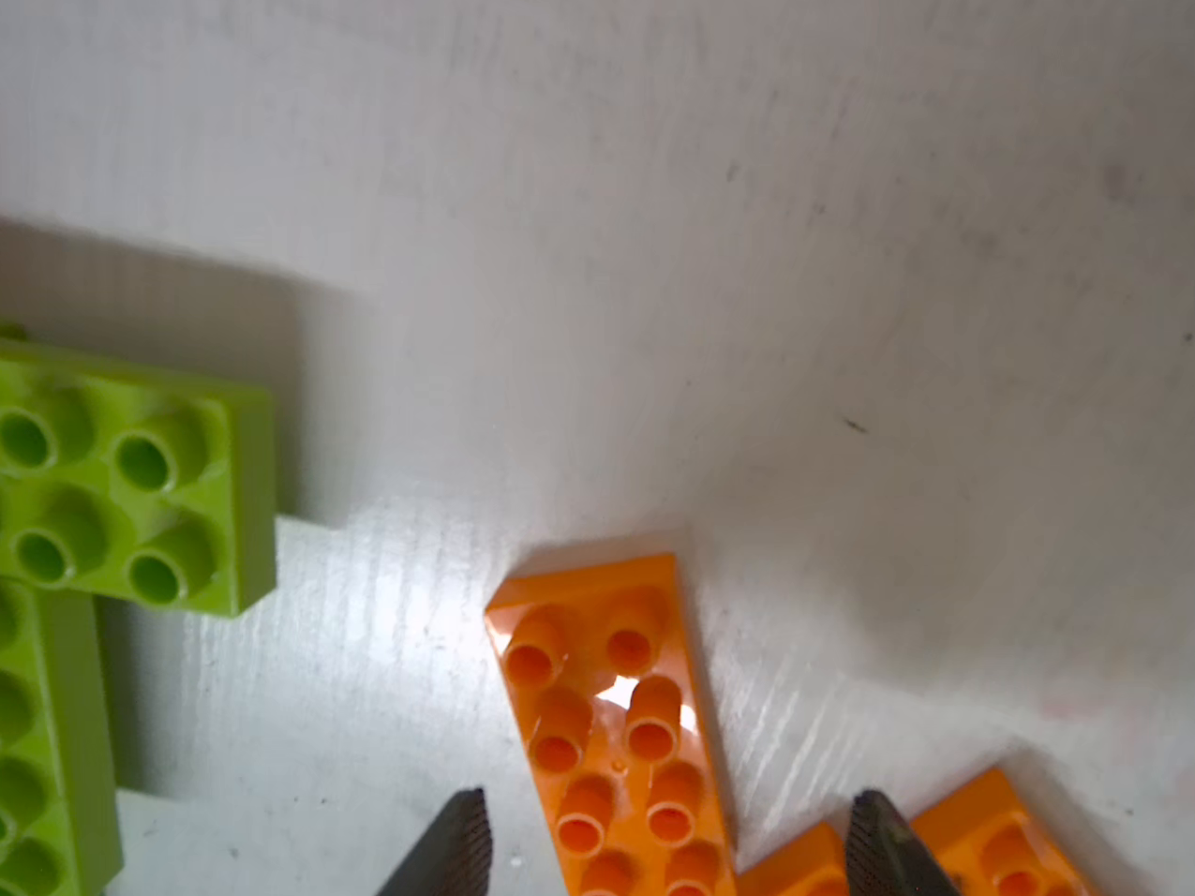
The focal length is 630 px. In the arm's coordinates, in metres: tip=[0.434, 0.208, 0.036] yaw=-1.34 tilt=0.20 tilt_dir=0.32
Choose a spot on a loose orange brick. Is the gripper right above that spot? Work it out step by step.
Loose orange brick: pixel (612, 734)
Where the gripper would land: (664, 773)
Gap right in the image ≈ -0.010 m
Gap up in the image ≈ 0.005 m
Image right, in the arm's axes = (cos(yaw), sin(yaw)) = (cos(-1.34), sin(-1.34)) = (0.229, -0.973)
Image up, in the arm's axes = (-sin(yaw), cos(yaw)) = (0.973, 0.229)
Move = gap right · image right + gap up · image up = -0.010 · (0.229, -0.973) + 0.005 · (0.973, 0.229) = (0.003, 0.011) m
Target = tip + move = (0.434, 0.208) + (0.003, 0.011) = (0.437, 0.219) m
Distance to move = √(0.003² + 0.011²) = 0.011 m
Lined up (within 0.02 m)? 0.011 < 0.02, so yes
